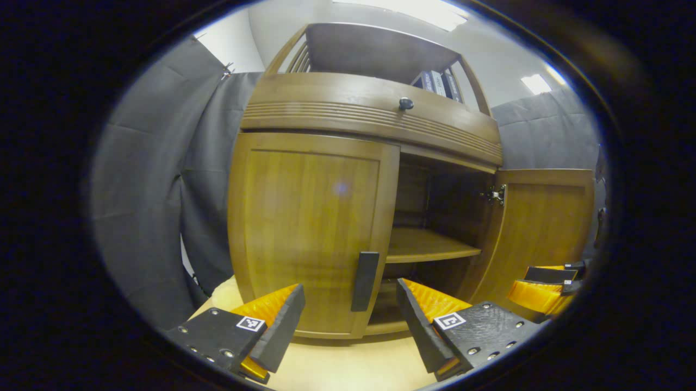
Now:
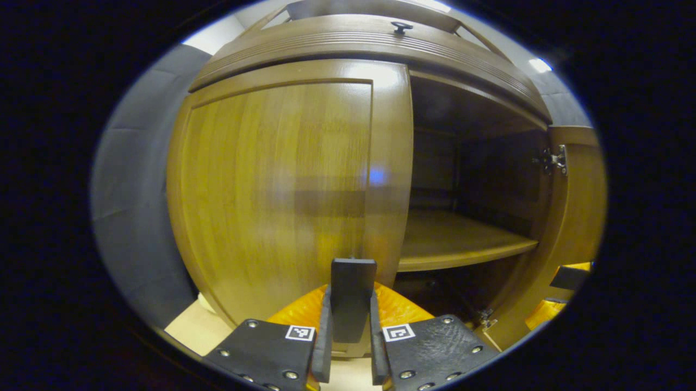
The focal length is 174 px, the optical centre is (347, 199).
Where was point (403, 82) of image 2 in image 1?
[395, 158]
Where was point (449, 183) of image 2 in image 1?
[421, 206]
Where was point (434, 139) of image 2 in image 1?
[411, 172]
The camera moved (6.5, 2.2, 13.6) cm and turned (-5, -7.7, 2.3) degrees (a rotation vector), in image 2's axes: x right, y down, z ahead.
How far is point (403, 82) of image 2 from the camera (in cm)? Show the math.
Same point in image 1: (395, 158)
Lens distortion: too large to triangulate
Estimated depth ≈ 11.8 cm
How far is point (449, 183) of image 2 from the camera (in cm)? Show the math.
Same point in image 1: (421, 206)
Lens distortion: too large to triangulate
Estimated depth ≈ 50.7 cm
